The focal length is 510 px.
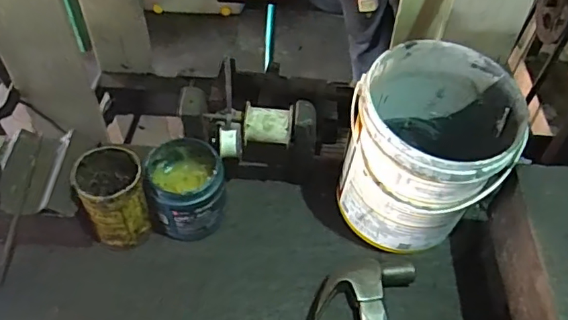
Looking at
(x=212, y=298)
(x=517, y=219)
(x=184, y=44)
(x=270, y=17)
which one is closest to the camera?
(x=517, y=219)

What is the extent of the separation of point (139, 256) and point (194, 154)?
5.71 inches

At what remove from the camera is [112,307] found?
59.3 cm

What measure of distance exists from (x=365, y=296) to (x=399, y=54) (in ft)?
0.920

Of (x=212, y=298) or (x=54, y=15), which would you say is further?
(x=54, y=15)

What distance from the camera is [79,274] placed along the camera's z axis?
2.024 feet

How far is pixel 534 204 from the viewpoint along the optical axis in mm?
516

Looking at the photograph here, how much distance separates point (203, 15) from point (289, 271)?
2026 mm

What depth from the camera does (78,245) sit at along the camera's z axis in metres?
0.640

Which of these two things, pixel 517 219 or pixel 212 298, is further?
pixel 212 298

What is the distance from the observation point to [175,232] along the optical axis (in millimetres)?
627

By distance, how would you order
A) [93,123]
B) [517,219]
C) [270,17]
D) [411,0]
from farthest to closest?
[270,17] > [411,0] > [93,123] > [517,219]

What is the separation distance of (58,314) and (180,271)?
0.143 m

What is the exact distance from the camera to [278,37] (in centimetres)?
243.7

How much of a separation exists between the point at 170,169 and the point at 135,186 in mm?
82

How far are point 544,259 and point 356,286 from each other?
20.3cm

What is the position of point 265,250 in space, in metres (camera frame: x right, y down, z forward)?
(-0.023, 0.113, 0.642)

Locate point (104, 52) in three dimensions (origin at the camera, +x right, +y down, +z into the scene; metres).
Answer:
(-0.400, -0.240, 1.142)

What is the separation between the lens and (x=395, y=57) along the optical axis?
0.592 meters

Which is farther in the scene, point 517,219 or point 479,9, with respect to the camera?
point 479,9

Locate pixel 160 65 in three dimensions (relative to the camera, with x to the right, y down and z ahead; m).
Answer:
(-0.561, -0.427, 2.319)

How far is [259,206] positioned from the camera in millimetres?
675

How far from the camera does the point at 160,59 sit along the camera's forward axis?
2.319 metres
